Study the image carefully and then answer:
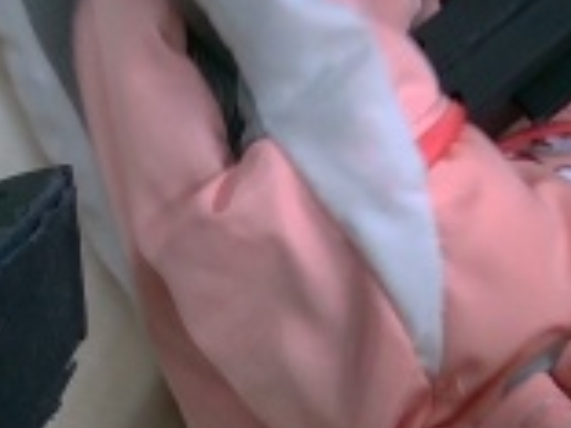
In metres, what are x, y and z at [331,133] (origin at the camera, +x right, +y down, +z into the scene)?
(0.006, -0.010, 0.097)

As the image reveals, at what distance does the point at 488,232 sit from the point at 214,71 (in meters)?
0.044

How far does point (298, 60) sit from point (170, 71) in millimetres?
21

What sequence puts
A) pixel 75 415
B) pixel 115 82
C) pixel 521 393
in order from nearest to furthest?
pixel 521 393 → pixel 115 82 → pixel 75 415

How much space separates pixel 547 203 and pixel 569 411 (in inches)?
1.06

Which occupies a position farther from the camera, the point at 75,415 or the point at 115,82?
the point at 75,415

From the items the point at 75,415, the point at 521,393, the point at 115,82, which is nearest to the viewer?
the point at 521,393

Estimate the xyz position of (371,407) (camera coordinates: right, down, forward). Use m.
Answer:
(0.010, 0.023, 0.097)

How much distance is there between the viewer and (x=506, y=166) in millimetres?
104

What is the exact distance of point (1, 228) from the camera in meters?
0.078

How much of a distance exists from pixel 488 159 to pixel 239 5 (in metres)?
0.038

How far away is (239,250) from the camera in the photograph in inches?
3.92

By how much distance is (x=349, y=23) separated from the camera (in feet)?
0.321

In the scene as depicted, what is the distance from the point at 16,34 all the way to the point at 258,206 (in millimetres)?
63

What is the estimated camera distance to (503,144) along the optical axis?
13.3 centimetres

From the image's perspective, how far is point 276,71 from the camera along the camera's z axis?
10.0cm

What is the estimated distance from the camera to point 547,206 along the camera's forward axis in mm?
101

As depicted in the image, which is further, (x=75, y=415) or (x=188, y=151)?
(x=75, y=415)

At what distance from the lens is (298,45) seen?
98 millimetres

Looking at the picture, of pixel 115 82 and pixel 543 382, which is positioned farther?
pixel 115 82

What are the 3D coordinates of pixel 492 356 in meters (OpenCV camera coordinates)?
(0.025, 0.017, 0.096)

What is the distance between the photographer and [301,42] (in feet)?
0.322

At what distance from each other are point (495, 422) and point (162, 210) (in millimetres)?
50
